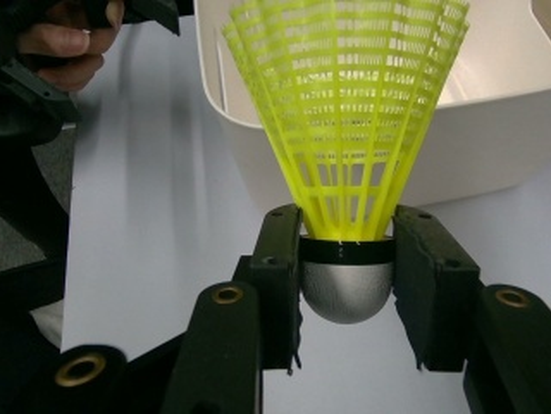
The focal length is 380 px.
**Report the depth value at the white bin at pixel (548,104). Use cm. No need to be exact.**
19 centimeters

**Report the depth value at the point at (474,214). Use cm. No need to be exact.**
31 centimeters

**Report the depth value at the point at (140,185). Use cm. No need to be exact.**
35 centimeters

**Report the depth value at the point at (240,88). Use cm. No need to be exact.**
30 centimeters

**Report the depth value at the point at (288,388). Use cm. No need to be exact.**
26 centimeters

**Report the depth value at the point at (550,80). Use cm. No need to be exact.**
27 centimeters

